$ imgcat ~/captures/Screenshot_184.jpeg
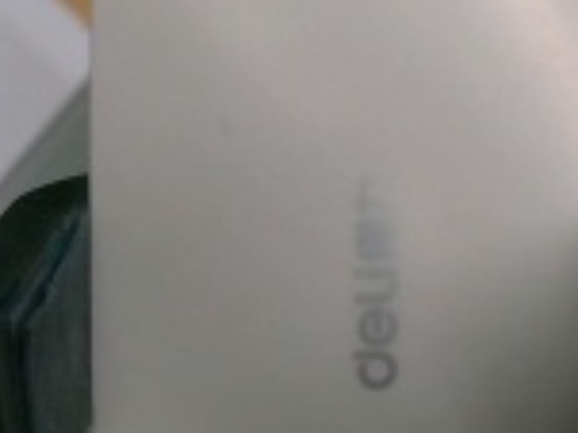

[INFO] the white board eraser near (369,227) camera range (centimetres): 8.9
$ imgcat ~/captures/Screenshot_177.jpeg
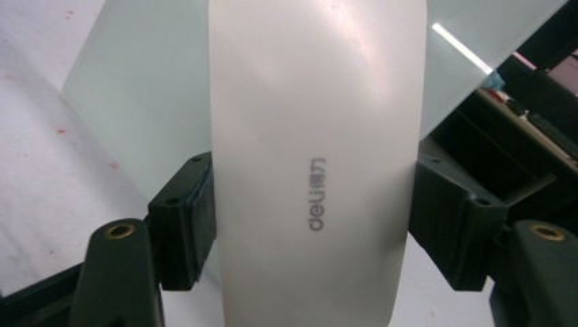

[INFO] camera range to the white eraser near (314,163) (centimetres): 8.6
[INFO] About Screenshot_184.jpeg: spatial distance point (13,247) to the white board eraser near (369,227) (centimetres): 3.7
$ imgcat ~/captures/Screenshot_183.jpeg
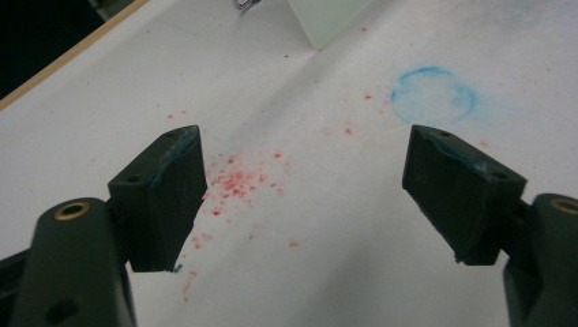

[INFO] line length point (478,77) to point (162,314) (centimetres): 22.1
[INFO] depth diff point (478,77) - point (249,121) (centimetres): -3.7
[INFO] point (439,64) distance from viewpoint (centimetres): 18.8
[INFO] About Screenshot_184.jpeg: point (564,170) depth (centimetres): 9.0
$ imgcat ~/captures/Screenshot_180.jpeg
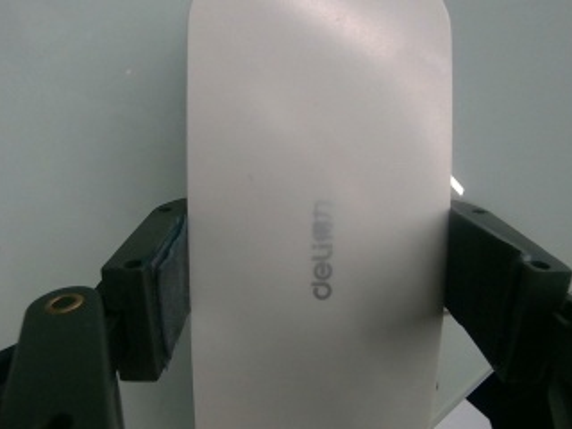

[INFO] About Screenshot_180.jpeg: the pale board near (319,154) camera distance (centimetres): 8.8
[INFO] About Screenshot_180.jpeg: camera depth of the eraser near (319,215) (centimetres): 8.9
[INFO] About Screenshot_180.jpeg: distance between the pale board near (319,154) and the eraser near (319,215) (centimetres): 1.4
